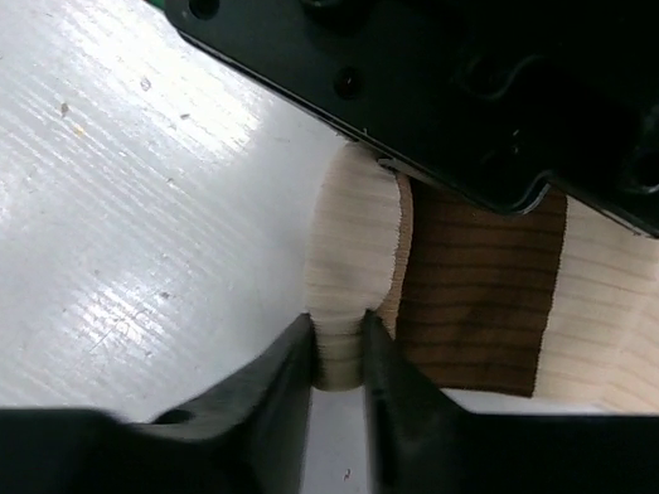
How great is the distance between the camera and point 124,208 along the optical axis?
15.0 centimetres

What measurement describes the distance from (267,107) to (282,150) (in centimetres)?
1.4

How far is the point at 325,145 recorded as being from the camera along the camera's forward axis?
0.157 m

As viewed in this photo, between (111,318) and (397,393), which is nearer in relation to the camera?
(397,393)

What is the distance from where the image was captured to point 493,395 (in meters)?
0.160

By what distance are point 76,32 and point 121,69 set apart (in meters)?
0.016

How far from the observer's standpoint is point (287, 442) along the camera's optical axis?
0.334 feet

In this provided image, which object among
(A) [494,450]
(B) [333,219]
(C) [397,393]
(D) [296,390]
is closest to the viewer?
(A) [494,450]

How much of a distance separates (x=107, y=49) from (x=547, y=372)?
6.51 inches

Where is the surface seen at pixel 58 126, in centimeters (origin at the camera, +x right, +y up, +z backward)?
(-7.9, 3.5, -14.9)

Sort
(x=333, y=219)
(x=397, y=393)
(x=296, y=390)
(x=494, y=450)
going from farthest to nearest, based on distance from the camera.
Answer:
1. (x=333, y=219)
2. (x=296, y=390)
3. (x=397, y=393)
4. (x=494, y=450)

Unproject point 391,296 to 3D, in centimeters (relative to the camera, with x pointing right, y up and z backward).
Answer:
(1.8, -1.4, -14.3)

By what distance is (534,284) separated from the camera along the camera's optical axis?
0.154 metres

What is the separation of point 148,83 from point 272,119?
38 millimetres

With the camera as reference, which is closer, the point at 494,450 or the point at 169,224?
the point at 494,450

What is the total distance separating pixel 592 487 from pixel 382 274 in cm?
11.1

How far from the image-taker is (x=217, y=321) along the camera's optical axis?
153 millimetres

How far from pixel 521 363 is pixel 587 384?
0.022 metres

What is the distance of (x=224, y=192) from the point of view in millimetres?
154

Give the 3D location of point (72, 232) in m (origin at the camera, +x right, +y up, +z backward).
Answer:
(-0.075, 0.004, -0.149)

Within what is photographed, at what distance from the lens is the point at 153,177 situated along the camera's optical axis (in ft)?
0.496

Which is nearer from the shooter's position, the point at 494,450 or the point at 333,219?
the point at 494,450

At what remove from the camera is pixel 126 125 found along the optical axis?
151 mm
